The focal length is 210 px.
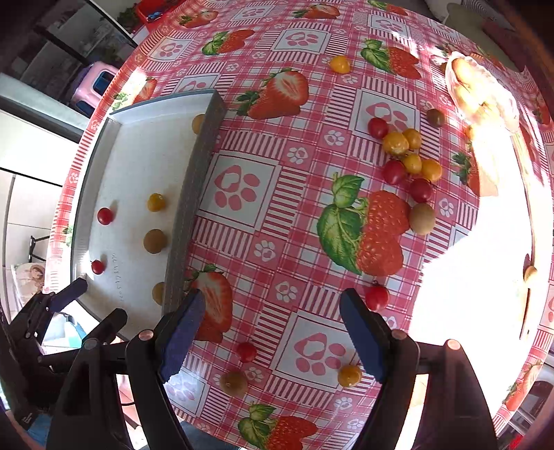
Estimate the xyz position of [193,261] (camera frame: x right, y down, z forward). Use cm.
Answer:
(-7.9, 2.5, 20.3)

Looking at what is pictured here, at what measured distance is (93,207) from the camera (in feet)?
0.785

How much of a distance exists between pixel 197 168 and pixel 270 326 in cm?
16.3

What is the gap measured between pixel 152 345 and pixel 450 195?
0.835ft

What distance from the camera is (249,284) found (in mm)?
189

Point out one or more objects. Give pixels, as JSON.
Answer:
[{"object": "bench", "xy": [482, 29]}]

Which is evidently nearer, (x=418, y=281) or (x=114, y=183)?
(x=418, y=281)

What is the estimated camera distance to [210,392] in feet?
0.614

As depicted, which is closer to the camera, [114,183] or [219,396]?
[219,396]

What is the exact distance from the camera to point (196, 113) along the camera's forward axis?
8.49 inches

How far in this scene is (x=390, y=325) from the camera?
0.158 metres

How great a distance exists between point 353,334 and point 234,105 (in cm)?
24.7

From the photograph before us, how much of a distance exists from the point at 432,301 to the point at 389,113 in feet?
0.639

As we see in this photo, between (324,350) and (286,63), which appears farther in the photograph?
(286,63)

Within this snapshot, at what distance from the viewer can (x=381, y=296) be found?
150 mm

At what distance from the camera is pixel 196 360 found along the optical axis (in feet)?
0.636

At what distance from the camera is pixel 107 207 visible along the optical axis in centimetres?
23.5

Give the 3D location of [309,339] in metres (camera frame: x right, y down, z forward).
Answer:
(0.033, 0.092, 0.172)
